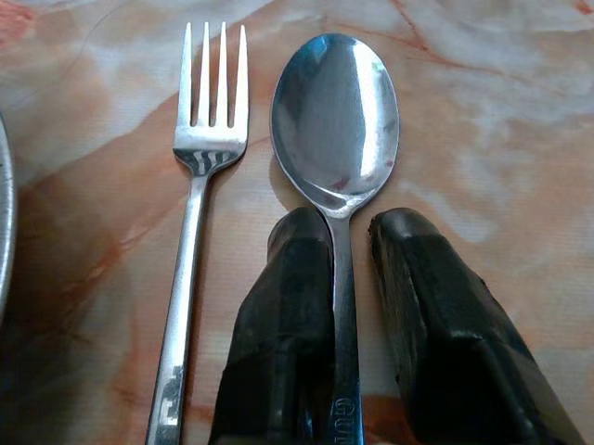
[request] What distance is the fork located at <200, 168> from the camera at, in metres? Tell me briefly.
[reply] About 0.114 meters.
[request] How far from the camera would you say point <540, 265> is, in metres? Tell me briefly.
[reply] Roughly 0.110 meters.
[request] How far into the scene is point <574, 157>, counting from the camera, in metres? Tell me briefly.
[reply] The depth is 0.131 meters.
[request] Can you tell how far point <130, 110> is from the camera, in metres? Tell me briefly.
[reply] Looks like 0.127 meters.
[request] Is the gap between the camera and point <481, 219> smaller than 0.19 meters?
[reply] Yes
